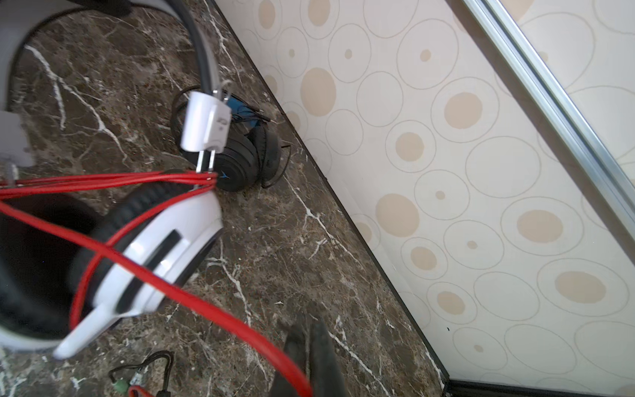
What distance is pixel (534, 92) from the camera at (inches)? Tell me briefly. Approximately 14.1 inches.
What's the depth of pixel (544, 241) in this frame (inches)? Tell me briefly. 17.6 inches from the camera.
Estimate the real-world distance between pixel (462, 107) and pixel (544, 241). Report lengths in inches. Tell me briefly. Approximately 10.0 inches.
